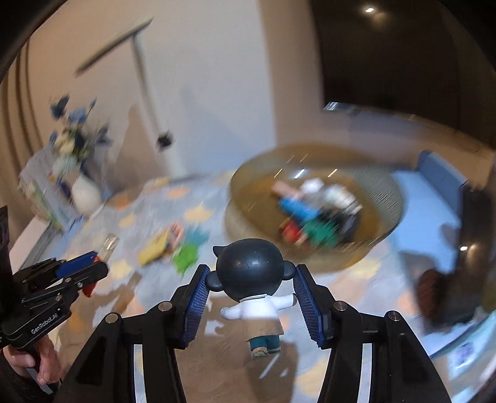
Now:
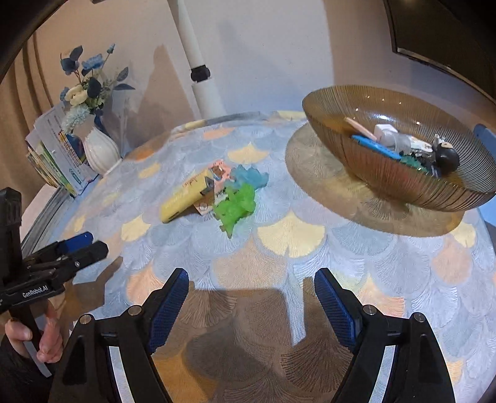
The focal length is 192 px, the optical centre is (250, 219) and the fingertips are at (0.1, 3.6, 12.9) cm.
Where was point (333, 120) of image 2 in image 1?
[263, 184]
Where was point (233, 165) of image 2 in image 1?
[186, 226]
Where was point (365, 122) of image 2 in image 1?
[294, 180]
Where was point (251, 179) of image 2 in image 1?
[196, 238]
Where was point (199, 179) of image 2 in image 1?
[163, 236]
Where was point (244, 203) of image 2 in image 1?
[188, 258]
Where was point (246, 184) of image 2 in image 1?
[191, 242]
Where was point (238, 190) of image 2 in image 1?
[185, 248]
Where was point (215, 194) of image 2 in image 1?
[173, 248]
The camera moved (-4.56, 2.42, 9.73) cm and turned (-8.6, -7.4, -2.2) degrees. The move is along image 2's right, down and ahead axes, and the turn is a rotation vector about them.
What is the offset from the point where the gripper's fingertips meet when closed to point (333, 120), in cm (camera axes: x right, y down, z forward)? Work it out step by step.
Same point in image 1: (263, 184)
Lens distortion: too large to triangulate
Estimated depth ~ 22.6 cm
Right of the camera ~ 11.8 cm
Down from the camera ~ -13.9 cm
From the fingertips = (right, down, depth) - fingertips = (11.8, -13.9, 22.6) - (0.1, 3.6, 12.9) = (11.7, -17.5, 9.7) cm
Between the fingers? no
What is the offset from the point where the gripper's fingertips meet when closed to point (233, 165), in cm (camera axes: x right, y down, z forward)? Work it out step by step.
Same point in image 1: (186, 226)
Lens distortion: too large to triangulate
Estimated depth ~ 24.1 cm
Right of the camera = (x - centre x) * depth / focal length = (233 - 250) * 24.1 / 192 = -2.1 cm
Down from the camera = (y - centre y) * depth / focal length = (165 - 219) * 24.1 / 192 = -6.8 cm
From the fingertips = (right, down, depth) - fingertips = (-2.1, -6.8, 24.1) - (0.1, 3.6, 12.9) = (-2.2, -10.4, 11.2) cm
Between the fingers? no
